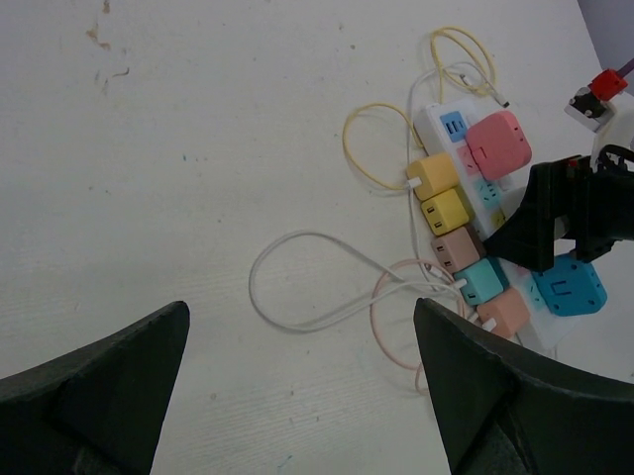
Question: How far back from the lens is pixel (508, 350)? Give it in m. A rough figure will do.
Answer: Around 0.09 meters.

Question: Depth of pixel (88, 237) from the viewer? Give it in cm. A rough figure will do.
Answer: Around 29 centimeters.

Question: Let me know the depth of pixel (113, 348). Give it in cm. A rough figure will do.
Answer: Around 10 centimeters.

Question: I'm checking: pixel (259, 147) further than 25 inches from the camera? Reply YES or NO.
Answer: NO.

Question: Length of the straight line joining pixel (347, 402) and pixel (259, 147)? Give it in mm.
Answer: Around 249 millimeters.

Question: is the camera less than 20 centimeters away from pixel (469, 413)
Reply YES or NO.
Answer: YES.

